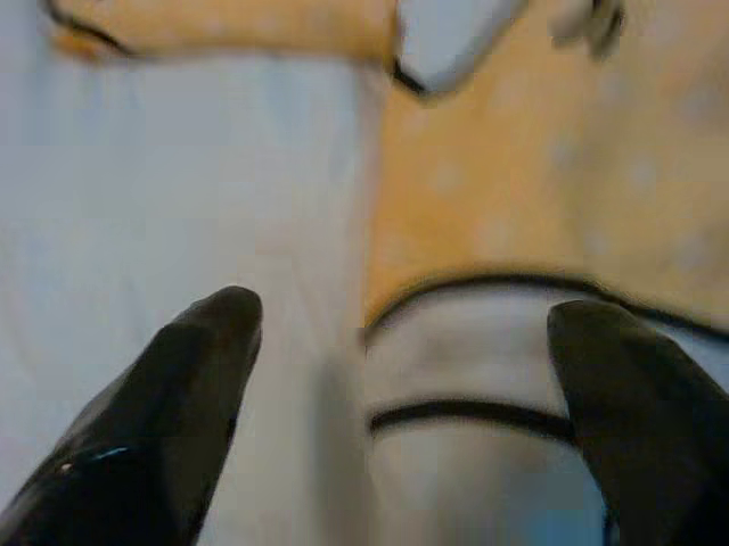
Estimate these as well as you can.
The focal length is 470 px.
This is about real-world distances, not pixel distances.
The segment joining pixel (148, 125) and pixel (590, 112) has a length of 0.181 m.
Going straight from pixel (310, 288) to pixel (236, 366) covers 0.063 m.
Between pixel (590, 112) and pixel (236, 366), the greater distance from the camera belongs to pixel (590, 112).
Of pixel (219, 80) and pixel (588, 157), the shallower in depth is pixel (588, 157).
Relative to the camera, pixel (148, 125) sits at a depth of 0.208 m.
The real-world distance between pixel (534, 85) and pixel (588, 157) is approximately 0.032 m.
